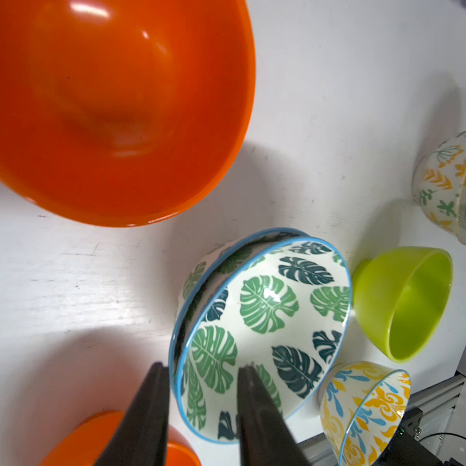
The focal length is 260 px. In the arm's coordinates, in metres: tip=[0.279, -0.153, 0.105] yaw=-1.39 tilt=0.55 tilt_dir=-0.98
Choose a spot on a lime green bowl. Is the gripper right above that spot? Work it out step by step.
Lime green bowl: pixel (403, 282)
Spot straight below the gripper: (177, 334)
Gap right in the picture ~ 0.211 m
Gap up in the picture ~ -0.027 m (as if seen from straight overhead; perspective puts the point's pixel above the landing spot)
Picture right, in the arm's axes = (cos(yaw), sin(yaw)) = (cos(-1.39), sin(-1.39)) = (0.180, -0.984)
Picture up, in the arm's axes = (-sin(yaw), cos(yaw)) = (0.984, 0.180)
Move = gap right * picture right + gap up * picture up = 0.211 * (0.180, -0.984) + (-0.027) * (0.984, 0.180) = (0.011, -0.212) m
Goal = tip + move = (0.279, -0.153) + (0.011, -0.212) = (0.290, -0.365) m
Distance to move = sqrt(0.011**2 + (-0.212)**2) = 0.212 m
Lined up (within 0.02 m)? 0.212 >= 0.02, so no
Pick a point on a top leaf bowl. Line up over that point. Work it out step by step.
Top leaf bowl: pixel (273, 314)
Spot straight below the gripper: (177, 334)
Gap right in the picture ~ 0.093 m
Gap up in the picture ~ -0.037 m (as if seen from straight overhead; perspective puts the point's pixel above the landing spot)
Picture right, in the arm's axes = (cos(yaw), sin(yaw)) = (cos(-1.39), sin(-1.39)) = (0.180, -0.984)
Picture up, in the arm's axes = (-sin(yaw), cos(yaw)) = (0.984, 0.180)
Move = gap right * picture right + gap up * picture up = 0.093 * (0.180, -0.984) + (-0.037) * (0.984, 0.180) = (-0.020, -0.098) m
Goal = tip + move = (0.279, -0.153) + (-0.020, -0.098) = (0.259, -0.251) m
Distance to move = sqrt((-0.020)**2 + (-0.098)**2) = 0.100 m
Lined up before moving (within 0.02 m)? 0.100 >= 0.02, so no
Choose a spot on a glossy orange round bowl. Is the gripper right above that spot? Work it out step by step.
Glossy orange round bowl: pixel (95, 98)
Spot straight below the gripper: (177, 334)
Gap right in the picture ~ -0.018 m
Gap up in the picture ~ 0.099 m
Picture right, in the arm's axes = (cos(yaw), sin(yaw)) = (cos(-1.39), sin(-1.39)) = (0.180, -0.984)
Picture up, in the arm's axes = (-sin(yaw), cos(yaw)) = (0.984, 0.180)
Move = gap right * picture right + gap up * picture up = -0.018 * (0.180, -0.984) + 0.099 * (0.984, 0.180) = (0.094, 0.036) m
Goal = tip + move = (0.279, -0.153) + (0.094, 0.036) = (0.373, -0.117) m
Distance to move = sqrt(0.094**2 + 0.036**2) = 0.101 m
Lined up (within 0.02 m)? 0.101 >= 0.02, so no
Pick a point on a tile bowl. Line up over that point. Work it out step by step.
Tile bowl: pixel (460, 180)
Spot straight below the gripper: (177, 334)
Gap right in the picture ~ 0.287 m
Gap up in the picture ~ 0.050 m
Picture right, in the arm's axes = (cos(yaw), sin(yaw)) = (cos(-1.39), sin(-1.39)) = (0.180, -0.984)
Picture up, in the arm's axes = (-sin(yaw), cos(yaw)) = (0.984, 0.180)
Move = gap right * picture right + gap up * picture up = 0.287 * (0.180, -0.984) + 0.050 * (0.984, 0.180) = (0.101, -0.273) m
Goal = tip + move = (0.279, -0.153) + (0.101, -0.273) = (0.380, -0.426) m
Distance to move = sqrt(0.101**2 + (-0.273)**2) = 0.291 m
Lined up before moving (within 0.02 m)? 0.291 >= 0.02, so no
